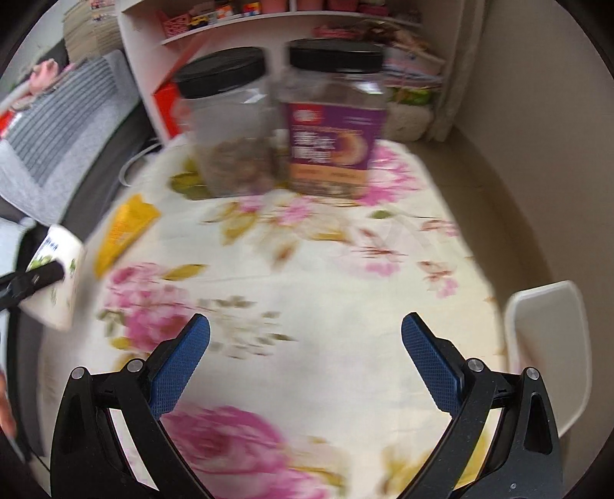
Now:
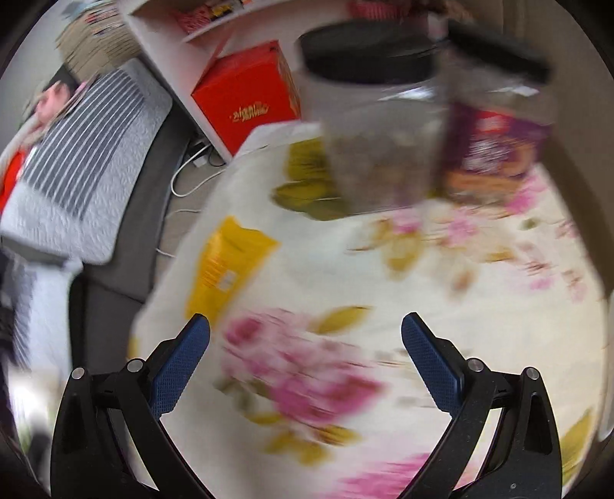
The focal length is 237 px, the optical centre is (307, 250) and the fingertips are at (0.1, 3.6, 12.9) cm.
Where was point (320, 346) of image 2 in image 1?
[163, 288]
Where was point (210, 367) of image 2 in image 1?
[97, 302]
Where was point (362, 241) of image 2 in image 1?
[212, 216]
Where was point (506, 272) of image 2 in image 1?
[334, 251]
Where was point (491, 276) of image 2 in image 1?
[315, 252]
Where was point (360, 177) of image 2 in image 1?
[219, 169]
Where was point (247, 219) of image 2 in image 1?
[148, 197]
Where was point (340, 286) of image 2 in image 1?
[190, 248]
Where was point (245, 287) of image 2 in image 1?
[134, 245]
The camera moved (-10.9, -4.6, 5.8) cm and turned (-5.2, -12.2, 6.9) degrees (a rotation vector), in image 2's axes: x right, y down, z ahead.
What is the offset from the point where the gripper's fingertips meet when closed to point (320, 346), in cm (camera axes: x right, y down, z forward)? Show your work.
Match in image 1: (163, 288)
Lens distortion: too large to triangulate
Depth by eye: about 18.8 cm
Right of the camera: about 1.1 cm
Down from the camera: about 8.1 cm
From the fingertips = (right, down, depth) - fingertips = (1.1, 8.1, 18.8) - (0.1, 3.6, 12.9) = (1.0, 4.5, 5.9) cm
If I closed now, would that point be between the fingertips? no
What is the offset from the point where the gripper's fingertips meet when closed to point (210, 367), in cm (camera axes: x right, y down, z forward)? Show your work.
Match in image 1: (97, 302)
Lens distortion: too large to triangulate
Depth by eye: about 20.3 cm
Right of the camera: about -9.8 cm
Down from the camera: about 11.8 cm
From the fingertips = (right, down, depth) - fingertips = (-9.8, 11.8, 20.3) - (0.1, 3.6, 12.9) = (-9.9, 8.2, 7.4) cm
If I closed now, would that point be between the fingertips? no
